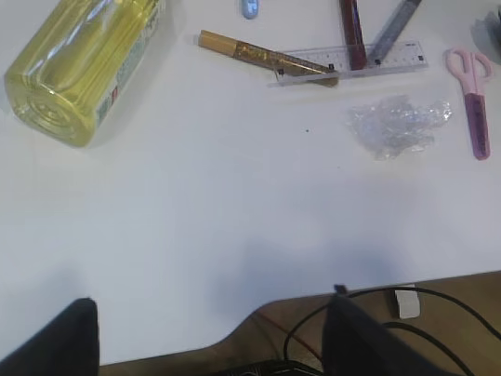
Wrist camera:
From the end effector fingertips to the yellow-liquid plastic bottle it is 22.5 centimetres.
